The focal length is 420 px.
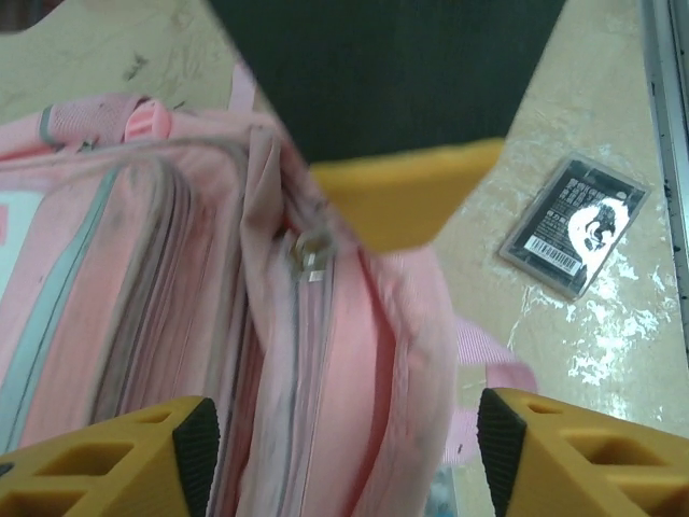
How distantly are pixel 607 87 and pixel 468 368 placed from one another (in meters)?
0.231

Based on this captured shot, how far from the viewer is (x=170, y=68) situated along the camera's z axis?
39.4 cm

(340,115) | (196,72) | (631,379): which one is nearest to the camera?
(340,115)

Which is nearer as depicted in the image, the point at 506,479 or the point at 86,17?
the point at 506,479

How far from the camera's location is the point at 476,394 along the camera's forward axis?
0.251 meters

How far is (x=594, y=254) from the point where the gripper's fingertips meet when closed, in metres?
0.234

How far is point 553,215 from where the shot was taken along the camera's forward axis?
273 millimetres

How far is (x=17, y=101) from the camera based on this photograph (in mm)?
414

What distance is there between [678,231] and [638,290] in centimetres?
4.8

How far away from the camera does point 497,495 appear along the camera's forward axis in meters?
0.085

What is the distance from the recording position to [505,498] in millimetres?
81

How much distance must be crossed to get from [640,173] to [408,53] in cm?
30.0

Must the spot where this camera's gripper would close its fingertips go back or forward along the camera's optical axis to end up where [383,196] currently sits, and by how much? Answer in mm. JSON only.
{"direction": "back", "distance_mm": 21}

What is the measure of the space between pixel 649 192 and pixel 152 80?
41.6 centimetres

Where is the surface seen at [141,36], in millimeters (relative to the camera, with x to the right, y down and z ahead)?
(-198, -220, 415)

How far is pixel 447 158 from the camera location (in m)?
0.066

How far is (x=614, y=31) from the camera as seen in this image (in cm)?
32.1

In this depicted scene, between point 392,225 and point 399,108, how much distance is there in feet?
0.094

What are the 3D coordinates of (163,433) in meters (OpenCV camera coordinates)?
(-0.031, 0.030, 0.072)

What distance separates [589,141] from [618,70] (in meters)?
0.066

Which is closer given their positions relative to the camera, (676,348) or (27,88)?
(676,348)

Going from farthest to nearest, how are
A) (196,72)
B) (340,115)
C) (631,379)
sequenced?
1. (196,72)
2. (631,379)
3. (340,115)

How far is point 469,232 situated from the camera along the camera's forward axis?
11.37 inches

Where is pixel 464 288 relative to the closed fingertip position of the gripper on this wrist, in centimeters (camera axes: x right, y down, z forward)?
(7.9, -1.5, 18.4)

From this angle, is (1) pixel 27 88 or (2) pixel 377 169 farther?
(1) pixel 27 88

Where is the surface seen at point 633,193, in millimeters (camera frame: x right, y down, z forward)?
(189, -42, 270)

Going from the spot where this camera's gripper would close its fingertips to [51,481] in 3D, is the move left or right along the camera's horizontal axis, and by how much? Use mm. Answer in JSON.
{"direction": "left", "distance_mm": 43}
